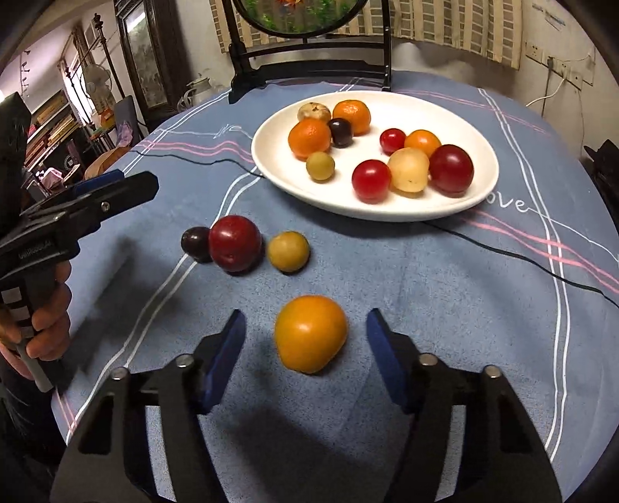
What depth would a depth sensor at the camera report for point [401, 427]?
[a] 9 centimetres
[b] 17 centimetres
a
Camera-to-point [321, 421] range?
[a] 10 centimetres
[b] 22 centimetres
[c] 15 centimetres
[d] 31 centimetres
a
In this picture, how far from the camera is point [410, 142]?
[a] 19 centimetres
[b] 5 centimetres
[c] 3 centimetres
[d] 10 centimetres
a
